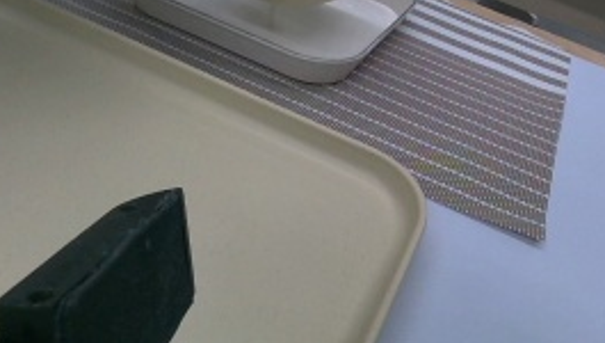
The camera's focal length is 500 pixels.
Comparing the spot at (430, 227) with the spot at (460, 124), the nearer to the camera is the spot at (430, 227).
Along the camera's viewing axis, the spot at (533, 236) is 20 cm out.
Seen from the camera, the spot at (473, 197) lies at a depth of 22 cm.
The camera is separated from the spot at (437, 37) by 34 cm.
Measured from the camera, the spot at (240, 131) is 22 cm away.
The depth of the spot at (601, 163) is 26 cm.
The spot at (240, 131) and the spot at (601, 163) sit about 19 cm from each other.
